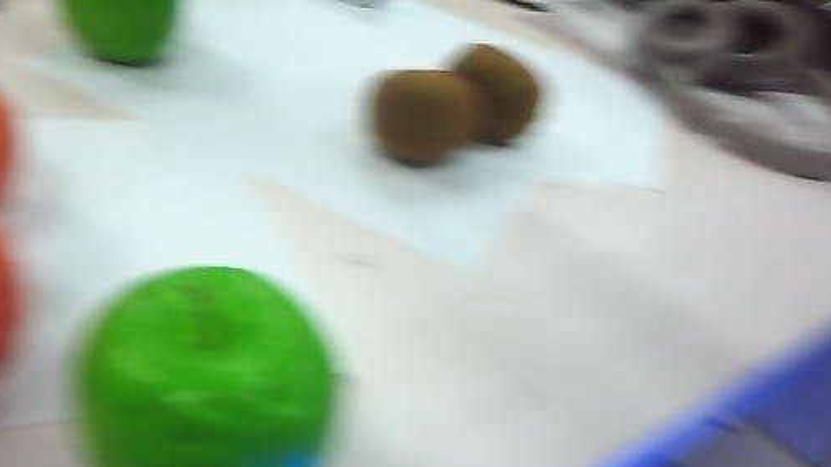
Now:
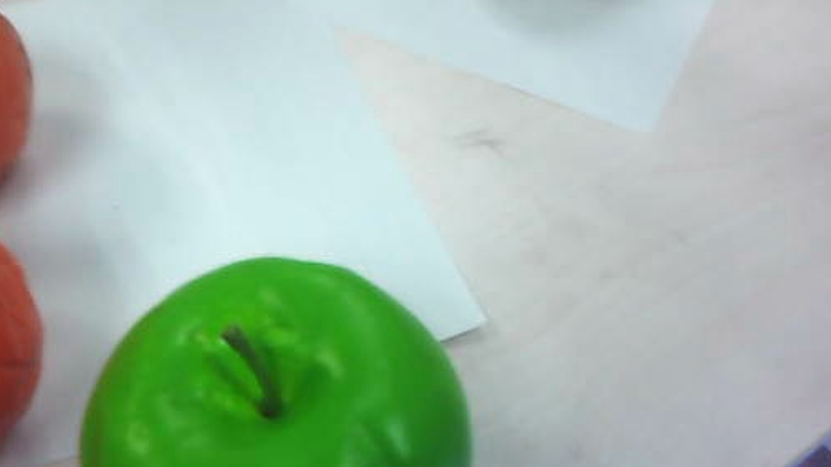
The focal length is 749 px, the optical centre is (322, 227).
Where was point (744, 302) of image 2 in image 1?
[531, 383]
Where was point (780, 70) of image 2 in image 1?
[562, 247]
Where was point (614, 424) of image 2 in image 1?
[438, 450]
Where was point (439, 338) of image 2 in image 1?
hidden
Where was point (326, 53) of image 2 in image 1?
[241, 189]
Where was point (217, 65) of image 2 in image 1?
[155, 184]
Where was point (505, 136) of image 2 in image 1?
[371, 260]
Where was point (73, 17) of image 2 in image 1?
[38, 135]
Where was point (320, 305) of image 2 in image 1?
[249, 289]
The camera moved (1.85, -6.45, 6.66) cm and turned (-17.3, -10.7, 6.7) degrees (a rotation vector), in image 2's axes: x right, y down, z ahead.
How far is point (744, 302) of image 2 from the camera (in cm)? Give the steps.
Match in image 1: (531, 383)
Lens distortion: small
With the camera's turn undone = (531, 383) rotated by (17.3, 10.7, -6.7) degrees = (694, 122)
Disparity in y = 122 - 302 = -180 px
Pixels from centre = 122 - 227 = -105 px
Depth = (focal length * move down - pixels from centre * move ahead) / disparity = (749 * (-6.45) - (-105) * 6.66) / (-180) = (-4831.05 - (-699.3)) / (-180) = -4131.75 / (-180) = 23.0 cm
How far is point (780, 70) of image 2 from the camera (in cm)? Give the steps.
Match in image 1: (562, 247)
Lens distortion: small
With the camera's turn undone = (562, 247) rotated by (17.3, 10.7, -6.7) degrees = (731, -35)
Disparity in y = -35 - 70 = -105 px
Pixels from centre = -35 - 227 = -262 px
Depth = (focal length * move down - pixels from centre * move ahead) / disparity = (749 * (-6.45) - (-262) * 6.66) / (-105) = (-4831.05 - (-1744.92)) / (-105) = -3086.13 / (-105) = 29.4 cm
